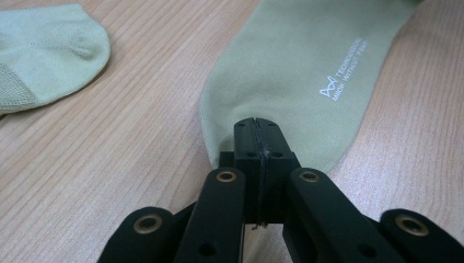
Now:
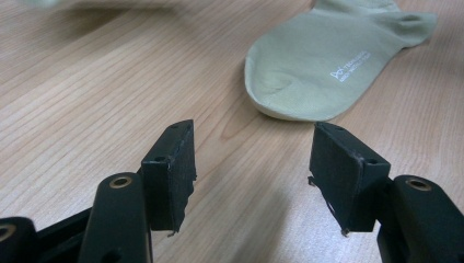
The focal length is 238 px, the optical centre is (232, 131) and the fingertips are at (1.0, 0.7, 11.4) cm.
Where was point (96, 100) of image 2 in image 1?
[11, 177]
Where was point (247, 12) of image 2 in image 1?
[202, 17]
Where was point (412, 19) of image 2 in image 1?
out of view
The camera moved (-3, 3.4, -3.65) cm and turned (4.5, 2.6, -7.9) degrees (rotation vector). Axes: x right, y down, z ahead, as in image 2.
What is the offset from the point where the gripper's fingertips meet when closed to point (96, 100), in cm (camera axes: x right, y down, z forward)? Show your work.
Match in image 1: (11, 177)
Lens distortion: small
Without the rotation = (11, 177) rotated by (-4.5, -2.6, 7.9) degrees = (-19, 166)
Parallax in x = -19 - 96 = -115 px
Pixels from centre = -19 - 232 = -251 px
Depth = (focal length * move right - pixels from centre * move ahead) / parallax = (238 * (-3) - (-251) * (-3.65)) / (-115) = (-714 - 916.15) / (-115) = -1630.15 / (-115) = 14.2 cm
Right of the camera = (x - centre x) * depth / focal length = (96 - 232) * 14.2 / 238 = -8.1 cm
Down from the camera = (y - centre y) * depth / focal length = (100 - 131) * 14.2 / 238 = -1.8 cm
From the fingertips = (right, down, depth) - fingertips = (-8.1, -1.8, 14.2) - (1.0, 0.7, 11.4) = (-9.1, -2.5, 2.8) cm
Between the fingers? no
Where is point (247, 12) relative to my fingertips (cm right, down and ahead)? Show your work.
Match in image 1: (202, 17)
Lens distortion: small
Without the rotation = (202, 17) rotated by (-4.5, -2.6, 7.9) degrees = (206, 35)
Parallax in x = 206 - 247 = -41 px
Pixels from centre = 206 - 232 = -26 px
Depth = (focal length * move right - pixels from centre * move ahead) / parallax = (238 * (-3) - (-26) * (-3.65)) / (-41) = (-714 - 94.9) / (-41) = -808.9 / (-41) = 19.7 cm
Right of the camera = (x - centre x) * depth / focal length = (247 - 232) * 19.7 / 238 = 1.2 cm
Down from the camera = (y - centre y) * depth / focal length = (12 - 131) * 19.7 / 238 = -9.8 cm
From the fingertips = (right, down, depth) - fingertips = (1.2, -9.8, 19.7) - (1.0, 0.7, 11.4) = (0.2, -10.5, 8.3) cm
Between the fingers? no
